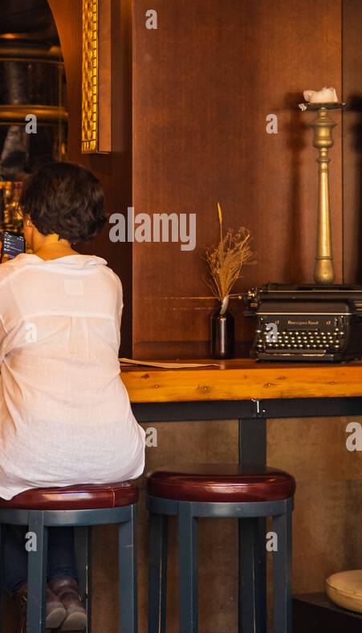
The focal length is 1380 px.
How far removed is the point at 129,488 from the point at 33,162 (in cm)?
414

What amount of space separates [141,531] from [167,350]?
0.82m

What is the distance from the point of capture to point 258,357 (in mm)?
4463

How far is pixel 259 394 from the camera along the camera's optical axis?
13.9 ft

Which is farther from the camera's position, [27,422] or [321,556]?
[321,556]

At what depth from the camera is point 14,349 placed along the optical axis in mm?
3460

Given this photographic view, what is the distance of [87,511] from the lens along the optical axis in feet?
11.0

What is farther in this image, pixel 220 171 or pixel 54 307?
pixel 220 171

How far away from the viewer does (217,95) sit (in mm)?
4939

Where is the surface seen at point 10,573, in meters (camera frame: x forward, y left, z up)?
(3.64, 0.45, -0.67)

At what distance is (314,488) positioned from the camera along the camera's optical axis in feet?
14.5

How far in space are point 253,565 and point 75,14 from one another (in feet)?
7.38

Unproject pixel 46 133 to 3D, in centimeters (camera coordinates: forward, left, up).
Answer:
(730, 71, 97)

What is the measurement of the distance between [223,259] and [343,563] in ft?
3.66

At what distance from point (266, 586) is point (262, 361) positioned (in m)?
0.71

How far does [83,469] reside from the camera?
3.39 m

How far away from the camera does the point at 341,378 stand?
4361 mm

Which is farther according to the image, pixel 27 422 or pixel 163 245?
pixel 163 245

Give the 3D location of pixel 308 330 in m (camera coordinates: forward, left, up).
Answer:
(4.46, -0.41, -0.04)

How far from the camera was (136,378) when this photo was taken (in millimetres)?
4093

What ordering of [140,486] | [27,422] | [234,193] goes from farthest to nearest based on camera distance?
[234,193], [140,486], [27,422]

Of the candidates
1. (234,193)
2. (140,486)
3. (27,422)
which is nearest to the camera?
(27,422)

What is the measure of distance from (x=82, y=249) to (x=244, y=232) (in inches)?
28.0
